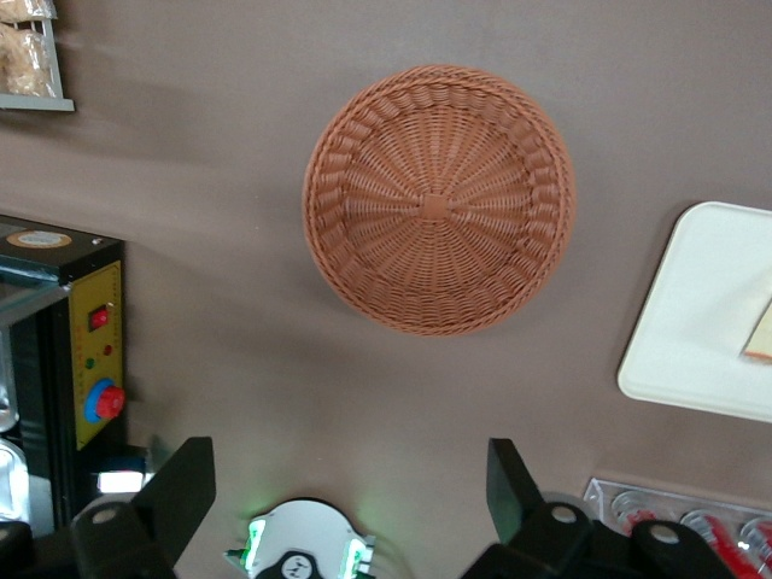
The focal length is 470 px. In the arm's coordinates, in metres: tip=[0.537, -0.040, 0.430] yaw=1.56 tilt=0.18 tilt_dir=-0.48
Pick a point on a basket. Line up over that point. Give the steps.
Basket: pixel (439, 199)
Going straight down, the gripper lands at: (405, 226)
Error right in the picture ≈ 0.040 m
Error up in the picture ≈ 0.031 m
Picture right, in the arm's axes = (cos(yaw), sin(yaw)) = (cos(1.56), sin(1.56)) = (0.011, 1.000)
Picture up, in the arm's axes = (-sin(yaw), cos(yaw)) = (-1.000, 0.011)
Move = error right × picture right + error up × picture up = 0.040 × (0.011, 1.000) + 0.031 × (-1.000, 0.011) = (-0.031, 0.040) m
Target = tip + move = (0.537, -0.040) + (-0.031, 0.040) = (0.506, 0.000) m
Distance to move = √((-0.031)² + 0.040²) = 0.051 m
Lined up before moving (within 0.02 m)? 0.051 ≥ 0.02, so no
